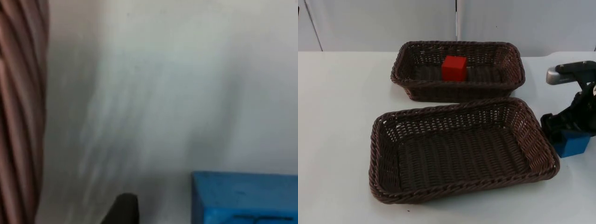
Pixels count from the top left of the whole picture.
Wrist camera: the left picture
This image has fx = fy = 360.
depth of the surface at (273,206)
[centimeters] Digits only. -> 8.7
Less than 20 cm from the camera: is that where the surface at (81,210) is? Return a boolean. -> true
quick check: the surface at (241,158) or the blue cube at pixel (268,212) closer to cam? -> blue cube at pixel (268,212)
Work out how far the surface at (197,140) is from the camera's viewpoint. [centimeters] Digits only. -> 13.3
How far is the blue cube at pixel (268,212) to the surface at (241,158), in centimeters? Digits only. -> 4.8
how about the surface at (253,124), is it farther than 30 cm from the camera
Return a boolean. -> false
